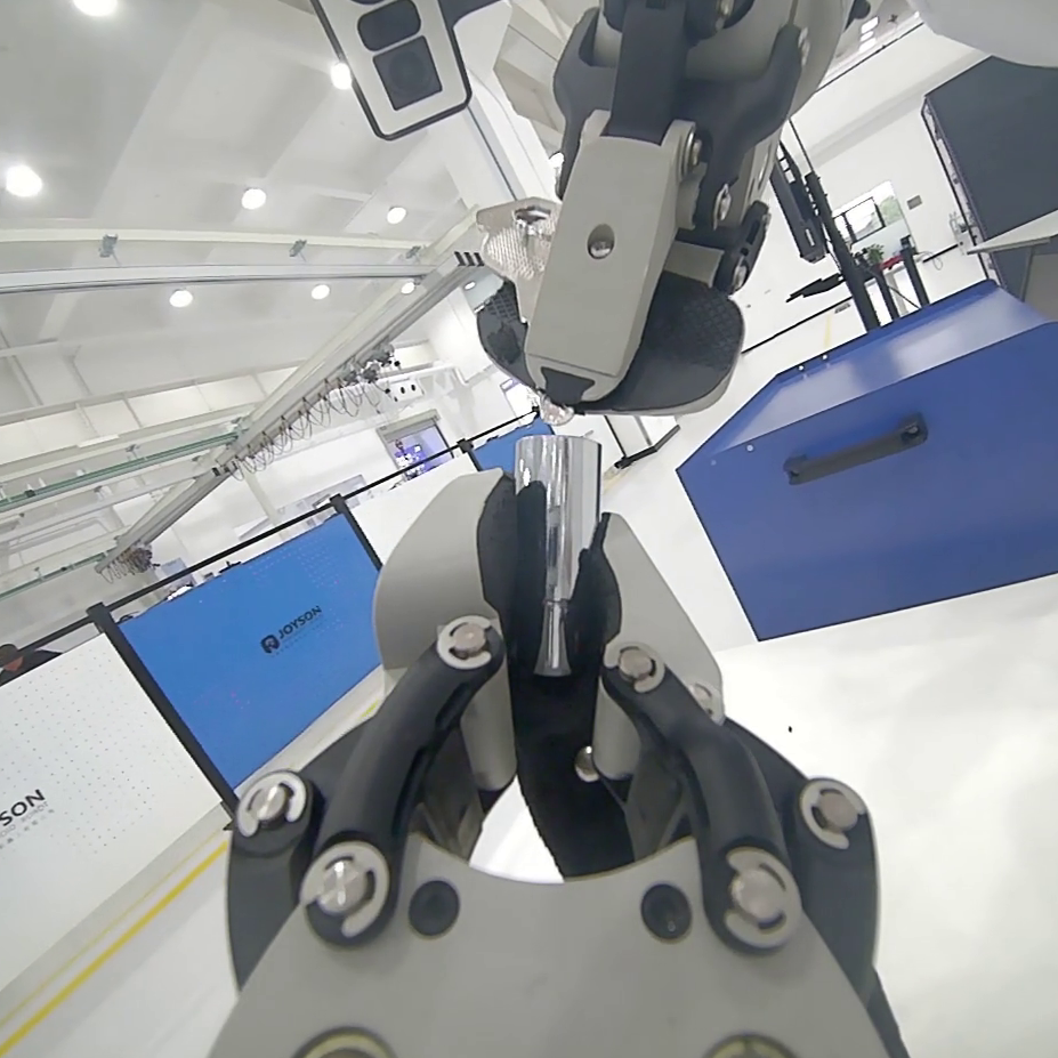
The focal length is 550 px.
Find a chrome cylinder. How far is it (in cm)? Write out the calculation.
Position in the image: (563, 463)
Edge pixels: (558, 435), (558, 676)
Apparent size = 676 - 435 = 241 px
Actual size ≈ 5.1 cm
Depth = focal length * actual size / apparent size = 550 * 5.1 / 241 = 11.6 cm
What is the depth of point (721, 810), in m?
0.068
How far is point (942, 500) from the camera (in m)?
0.552
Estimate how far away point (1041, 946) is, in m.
0.244
